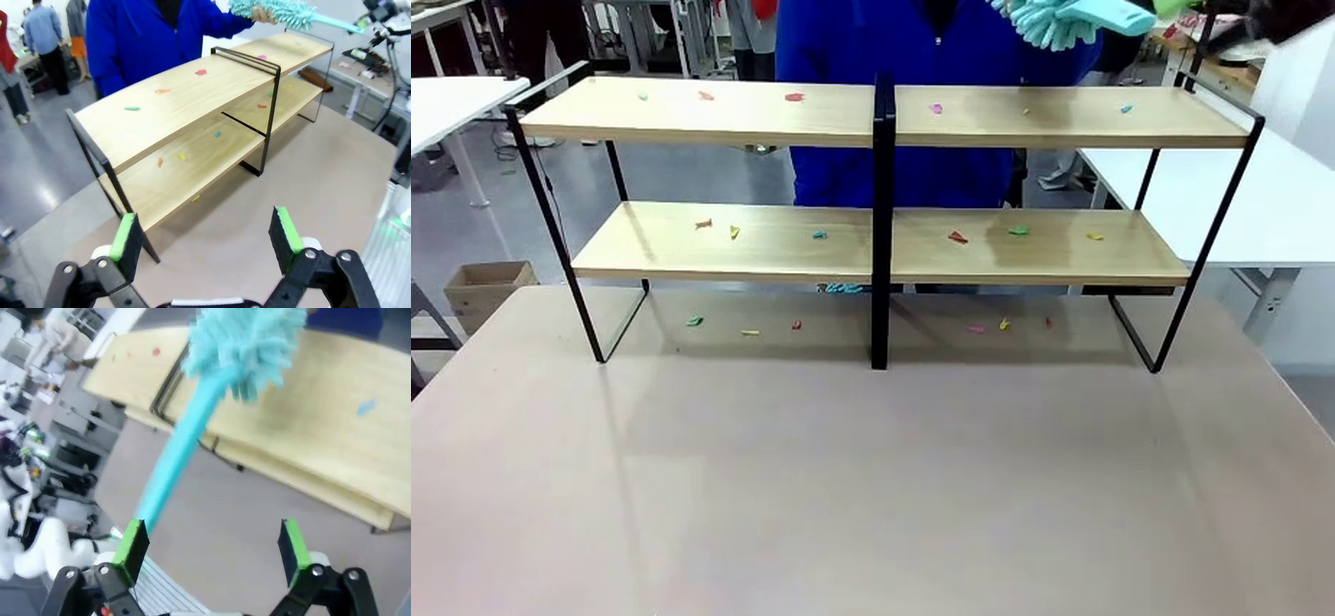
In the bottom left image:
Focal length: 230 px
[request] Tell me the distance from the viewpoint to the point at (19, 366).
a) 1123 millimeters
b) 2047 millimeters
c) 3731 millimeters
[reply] c)
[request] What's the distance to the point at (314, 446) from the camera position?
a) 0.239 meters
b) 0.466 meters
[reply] a)
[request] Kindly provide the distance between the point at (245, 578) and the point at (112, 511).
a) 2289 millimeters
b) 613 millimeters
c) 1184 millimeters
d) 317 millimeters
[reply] b)
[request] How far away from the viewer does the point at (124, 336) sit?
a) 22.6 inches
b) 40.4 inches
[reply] a)
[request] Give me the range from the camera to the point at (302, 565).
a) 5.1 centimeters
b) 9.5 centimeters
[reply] b)
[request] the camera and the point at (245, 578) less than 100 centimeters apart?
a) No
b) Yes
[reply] b)
